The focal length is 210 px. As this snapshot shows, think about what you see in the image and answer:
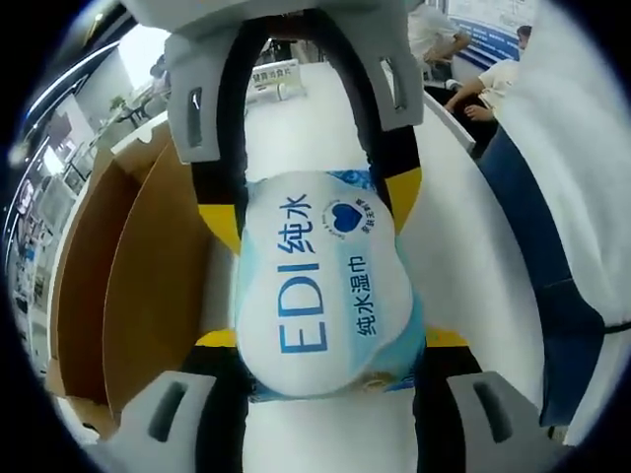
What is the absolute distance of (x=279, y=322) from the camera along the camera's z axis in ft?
0.254

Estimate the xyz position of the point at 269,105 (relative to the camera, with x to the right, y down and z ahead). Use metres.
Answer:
(-0.098, -0.232, 0.292)

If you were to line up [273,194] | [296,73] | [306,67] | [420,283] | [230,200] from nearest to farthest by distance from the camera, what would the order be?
[230,200]
[273,194]
[420,283]
[296,73]
[306,67]

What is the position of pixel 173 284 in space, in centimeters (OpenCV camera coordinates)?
(-10.3, 2.9, 11.0)

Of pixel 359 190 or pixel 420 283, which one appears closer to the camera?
pixel 359 190

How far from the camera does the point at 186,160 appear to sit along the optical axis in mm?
72

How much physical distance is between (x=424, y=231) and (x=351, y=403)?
144 millimetres

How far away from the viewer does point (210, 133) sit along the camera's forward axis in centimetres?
6.7

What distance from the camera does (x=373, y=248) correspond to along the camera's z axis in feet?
0.306

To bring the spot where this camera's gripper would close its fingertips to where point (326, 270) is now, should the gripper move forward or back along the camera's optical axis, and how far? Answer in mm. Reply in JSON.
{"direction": "back", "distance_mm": 36}

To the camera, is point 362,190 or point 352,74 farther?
point 362,190

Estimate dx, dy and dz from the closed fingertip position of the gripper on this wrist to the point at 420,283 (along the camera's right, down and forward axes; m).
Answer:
(0.072, -0.019, 0.017)

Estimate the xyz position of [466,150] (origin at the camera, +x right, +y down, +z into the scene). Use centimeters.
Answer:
(24.6, -16.0, 28.0)

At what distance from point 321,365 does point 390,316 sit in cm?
3.4

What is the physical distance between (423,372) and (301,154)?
0.224 m

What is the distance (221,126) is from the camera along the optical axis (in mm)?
67

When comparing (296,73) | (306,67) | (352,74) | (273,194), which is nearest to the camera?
(352,74)

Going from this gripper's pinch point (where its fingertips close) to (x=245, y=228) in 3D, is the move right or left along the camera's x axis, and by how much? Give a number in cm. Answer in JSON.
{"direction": "left", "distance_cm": 3.9}

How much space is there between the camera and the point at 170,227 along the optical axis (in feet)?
0.365

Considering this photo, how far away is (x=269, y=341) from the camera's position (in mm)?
74

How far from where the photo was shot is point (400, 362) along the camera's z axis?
74 mm

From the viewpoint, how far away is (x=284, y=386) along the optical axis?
6.7 centimetres

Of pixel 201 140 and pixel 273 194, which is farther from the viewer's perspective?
pixel 273 194

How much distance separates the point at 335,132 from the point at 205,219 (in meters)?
0.199

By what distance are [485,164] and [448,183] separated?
0.242ft

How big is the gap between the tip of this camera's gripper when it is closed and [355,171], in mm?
99

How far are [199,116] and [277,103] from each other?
0.966ft
